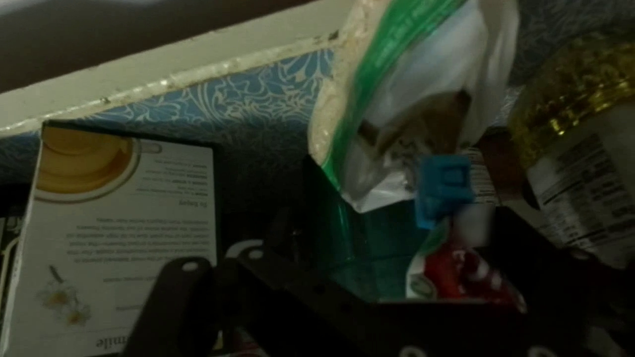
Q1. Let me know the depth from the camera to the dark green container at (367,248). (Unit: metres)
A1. 0.192 m

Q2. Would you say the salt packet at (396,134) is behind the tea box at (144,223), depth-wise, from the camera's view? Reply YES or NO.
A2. NO

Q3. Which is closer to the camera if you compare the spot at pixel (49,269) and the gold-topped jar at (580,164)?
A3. The spot at pixel (49,269)

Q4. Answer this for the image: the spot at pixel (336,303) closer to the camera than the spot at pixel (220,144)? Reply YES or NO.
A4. YES

